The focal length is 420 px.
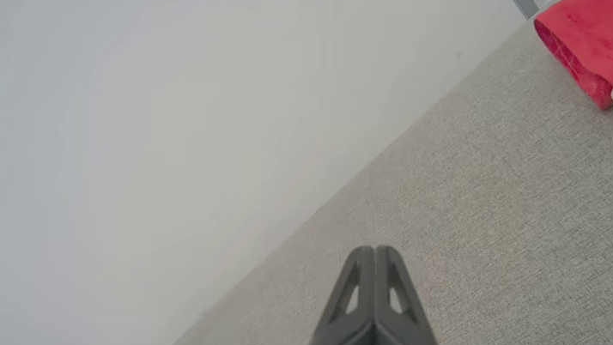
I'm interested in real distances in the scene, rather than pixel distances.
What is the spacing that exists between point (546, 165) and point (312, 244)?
242mm

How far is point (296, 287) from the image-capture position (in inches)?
14.94

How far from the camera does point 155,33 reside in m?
0.58

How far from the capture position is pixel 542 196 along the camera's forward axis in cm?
22.1

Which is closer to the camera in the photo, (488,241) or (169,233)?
(488,241)

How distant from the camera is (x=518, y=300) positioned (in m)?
0.19

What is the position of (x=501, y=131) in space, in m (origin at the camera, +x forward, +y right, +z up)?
(0.294, 0.141, 0.030)

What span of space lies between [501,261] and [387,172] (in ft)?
0.64

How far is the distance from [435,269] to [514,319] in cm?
6.8

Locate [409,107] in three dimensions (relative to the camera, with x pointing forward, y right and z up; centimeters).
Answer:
(65.5, 16.1, 10.1)

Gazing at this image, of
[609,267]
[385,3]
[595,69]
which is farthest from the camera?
[385,3]

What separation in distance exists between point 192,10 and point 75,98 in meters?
0.19

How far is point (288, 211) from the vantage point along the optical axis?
0.69 metres

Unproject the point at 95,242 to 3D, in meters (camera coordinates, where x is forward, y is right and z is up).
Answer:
(0.683, -0.315, -0.108)

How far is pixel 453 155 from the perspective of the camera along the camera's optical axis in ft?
1.06

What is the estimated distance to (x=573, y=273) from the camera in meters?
0.18

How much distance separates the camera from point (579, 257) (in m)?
0.18

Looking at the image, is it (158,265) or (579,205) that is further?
(158,265)

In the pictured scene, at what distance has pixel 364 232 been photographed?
0.35 m

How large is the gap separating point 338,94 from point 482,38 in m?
0.23

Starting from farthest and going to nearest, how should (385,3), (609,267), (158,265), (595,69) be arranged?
(158,265) → (385,3) → (595,69) → (609,267)

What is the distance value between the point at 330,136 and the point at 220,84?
16.5 cm

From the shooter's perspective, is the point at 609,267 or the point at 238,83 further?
the point at 238,83
